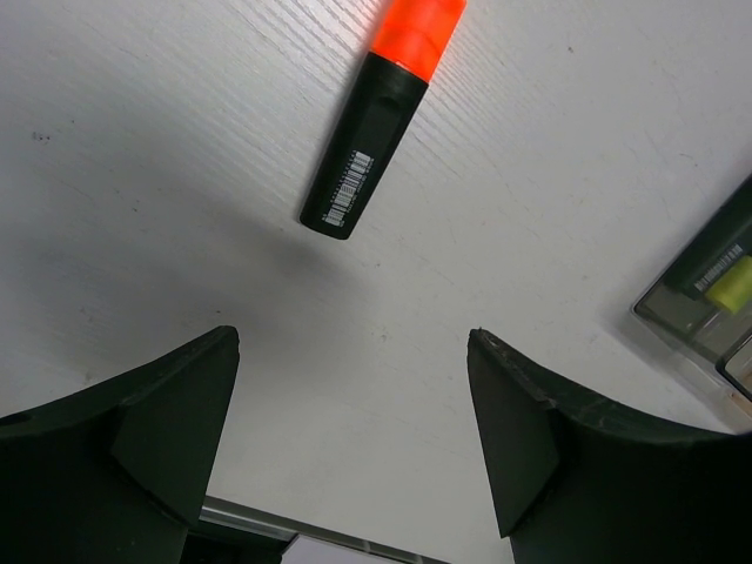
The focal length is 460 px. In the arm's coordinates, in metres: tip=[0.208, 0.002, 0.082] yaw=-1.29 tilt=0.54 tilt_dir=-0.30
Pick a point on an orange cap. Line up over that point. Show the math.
Orange cap: at (417, 37)
Going straight down, the gripper lands at: (306, 258)
Offset right in the picture ≈ 0.044 m
Offset up in the picture ≈ 0.090 m
Picture right, in the arm's axes = (cos(yaw), sin(yaw)) = (cos(-1.29), sin(-1.29)) = (0.277, -0.961)
Picture up, in the arm's axes = (-sin(yaw), cos(yaw)) = (0.961, 0.277)
Move = offset right · picture right + offset up · picture up = 0.044 · (0.277, -0.961) + 0.090 · (0.961, 0.277) = (0.099, -0.017) m
Target = tip + move = (0.208, 0.002) + (0.099, -0.017) = (0.307, -0.015) m
Distance to move = √(0.099² + (-0.017)²) = 0.100 m
Lined up to begin with (within 0.02 m)? 0.100 ≥ 0.02, so no
